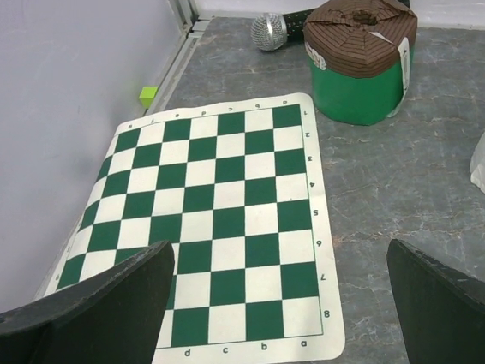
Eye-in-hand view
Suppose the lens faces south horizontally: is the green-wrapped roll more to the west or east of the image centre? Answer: west
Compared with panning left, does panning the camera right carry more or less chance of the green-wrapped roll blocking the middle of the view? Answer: more
